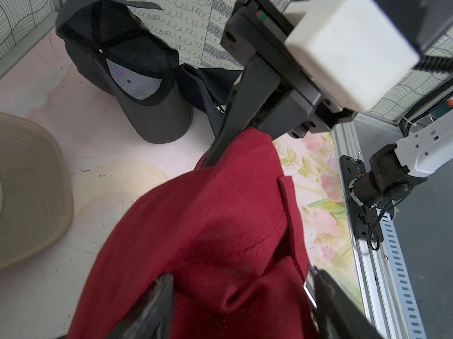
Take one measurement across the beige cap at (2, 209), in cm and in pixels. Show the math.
Actual size ≈ 17.4 cm
Opposite edges: (2, 113), (2, 267)
Apparent size = 267 − 113 = 154 px
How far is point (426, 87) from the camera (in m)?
0.656
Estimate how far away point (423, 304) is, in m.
0.445
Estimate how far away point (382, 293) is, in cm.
43.0
